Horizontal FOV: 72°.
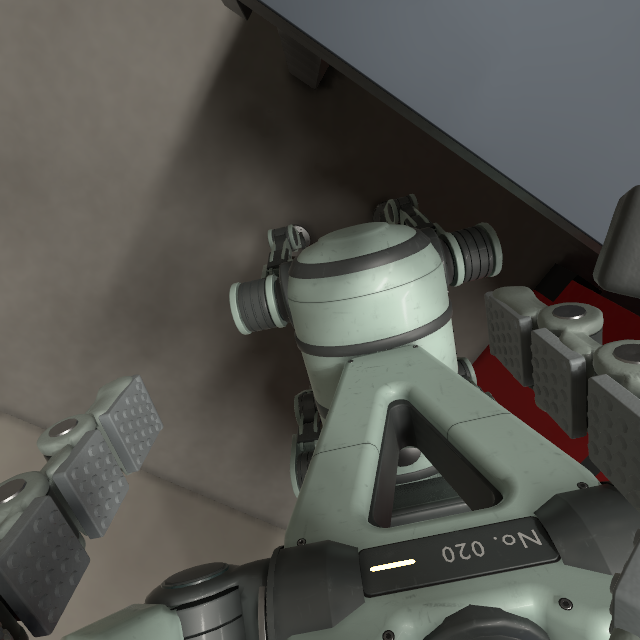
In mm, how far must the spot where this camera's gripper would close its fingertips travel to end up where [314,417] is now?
846

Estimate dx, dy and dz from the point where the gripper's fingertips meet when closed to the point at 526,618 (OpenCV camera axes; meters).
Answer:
(0.141, 0.188, 0.148)

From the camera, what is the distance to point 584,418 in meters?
0.102

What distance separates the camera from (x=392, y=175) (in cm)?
123.3

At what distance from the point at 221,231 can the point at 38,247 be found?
539mm

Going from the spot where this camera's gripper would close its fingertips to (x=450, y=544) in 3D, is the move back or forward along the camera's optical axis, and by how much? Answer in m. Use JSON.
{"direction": "forward", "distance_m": 0.192}

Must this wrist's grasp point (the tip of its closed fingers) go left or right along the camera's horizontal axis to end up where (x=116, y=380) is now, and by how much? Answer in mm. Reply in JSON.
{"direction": "left", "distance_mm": 65}

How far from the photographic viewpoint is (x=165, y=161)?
1.203 metres

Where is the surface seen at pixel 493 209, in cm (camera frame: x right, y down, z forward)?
(50.5, -32.2, 127.7)

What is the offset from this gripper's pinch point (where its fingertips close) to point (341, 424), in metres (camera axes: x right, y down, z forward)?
(0.027, 0.109, 0.367)

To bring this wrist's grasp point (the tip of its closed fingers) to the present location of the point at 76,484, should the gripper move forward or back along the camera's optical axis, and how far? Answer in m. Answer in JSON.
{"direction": "back", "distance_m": 0.041}

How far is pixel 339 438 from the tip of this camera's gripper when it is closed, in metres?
0.365

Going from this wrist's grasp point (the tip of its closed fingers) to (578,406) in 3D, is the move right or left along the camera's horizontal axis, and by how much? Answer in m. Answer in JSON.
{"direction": "right", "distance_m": 0.061}

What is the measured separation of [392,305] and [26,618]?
1.884ft

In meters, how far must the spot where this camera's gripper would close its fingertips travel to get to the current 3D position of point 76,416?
0.074

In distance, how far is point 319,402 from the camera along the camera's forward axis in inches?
29.81

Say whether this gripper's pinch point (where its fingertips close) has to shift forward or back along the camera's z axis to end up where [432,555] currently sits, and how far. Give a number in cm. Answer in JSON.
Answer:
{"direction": "forward", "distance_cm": 18.8}

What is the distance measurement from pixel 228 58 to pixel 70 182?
0.550m

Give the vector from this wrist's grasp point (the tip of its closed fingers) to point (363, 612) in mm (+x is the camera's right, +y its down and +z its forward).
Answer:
(33, 194, 163)

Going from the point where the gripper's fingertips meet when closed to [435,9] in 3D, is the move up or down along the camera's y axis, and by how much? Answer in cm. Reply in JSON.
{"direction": "up", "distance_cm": 27.6}
